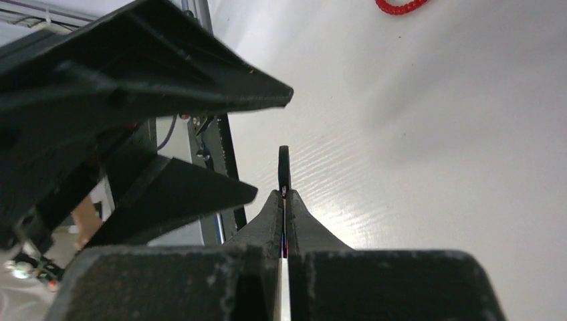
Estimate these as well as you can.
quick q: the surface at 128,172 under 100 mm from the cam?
No
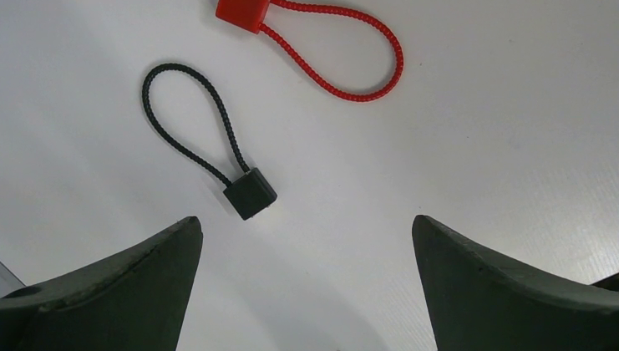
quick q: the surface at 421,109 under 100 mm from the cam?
No
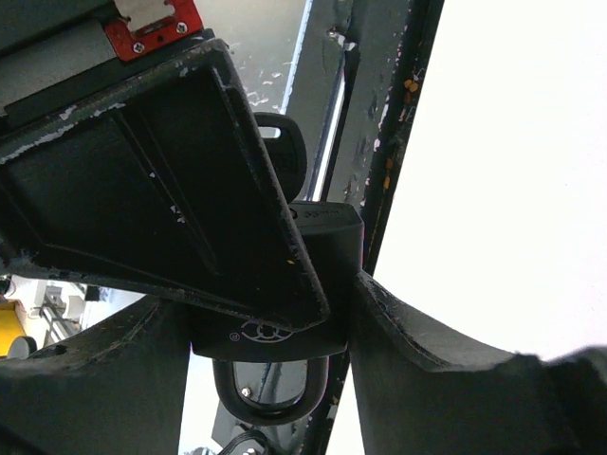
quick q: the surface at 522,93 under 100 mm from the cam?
No
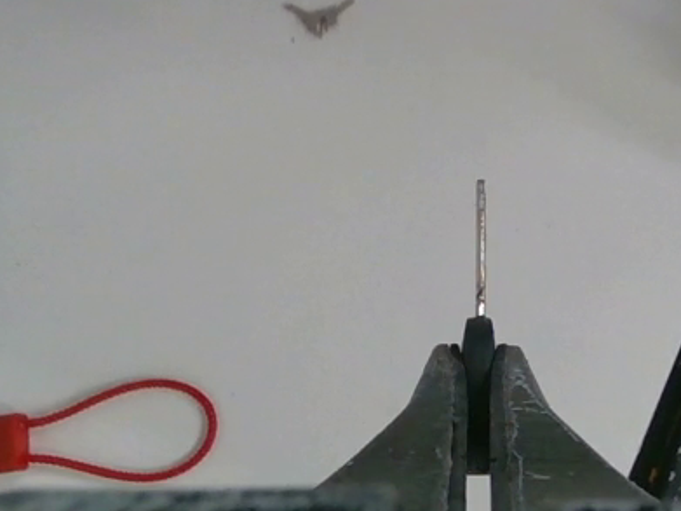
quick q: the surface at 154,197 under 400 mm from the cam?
No
